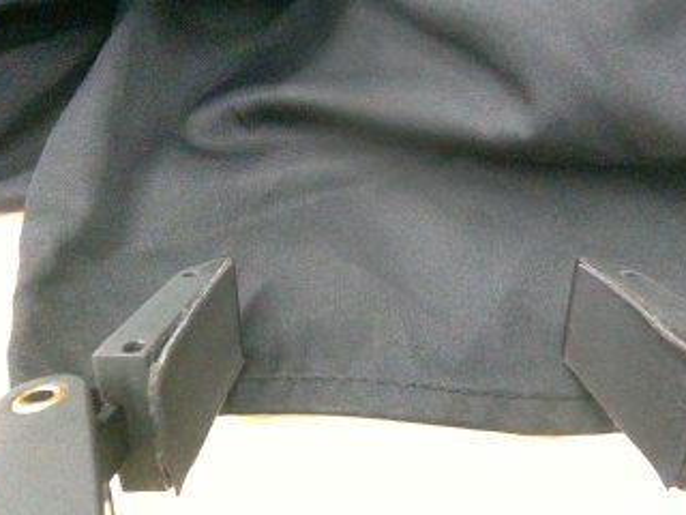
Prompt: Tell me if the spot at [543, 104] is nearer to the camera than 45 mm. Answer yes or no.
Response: no

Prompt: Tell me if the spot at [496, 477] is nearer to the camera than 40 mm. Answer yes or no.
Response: no

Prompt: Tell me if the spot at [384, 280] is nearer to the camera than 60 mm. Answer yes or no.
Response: no

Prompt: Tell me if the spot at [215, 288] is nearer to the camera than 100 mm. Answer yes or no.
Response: yes

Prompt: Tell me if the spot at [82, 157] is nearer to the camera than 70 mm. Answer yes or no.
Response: no

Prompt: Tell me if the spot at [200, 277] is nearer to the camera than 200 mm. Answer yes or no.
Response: yes

